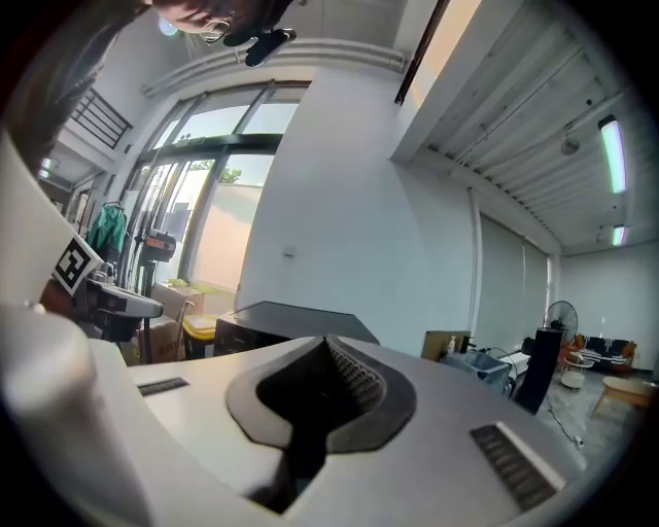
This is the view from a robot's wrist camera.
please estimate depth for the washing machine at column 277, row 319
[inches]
About 25.1 inches.
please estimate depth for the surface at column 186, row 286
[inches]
About 51.2 inches.
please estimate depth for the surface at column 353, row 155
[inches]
About 56.2 inches.
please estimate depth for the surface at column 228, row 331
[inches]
About 18.2 inches.
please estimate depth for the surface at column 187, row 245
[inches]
About 59.7 inches.
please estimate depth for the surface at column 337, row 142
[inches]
About 56.6 inches.
